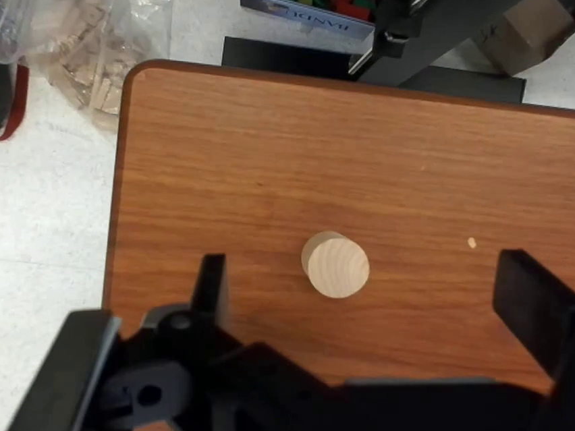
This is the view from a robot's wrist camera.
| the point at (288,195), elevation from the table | 0.0 inches |
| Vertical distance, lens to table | 10.6 inches |
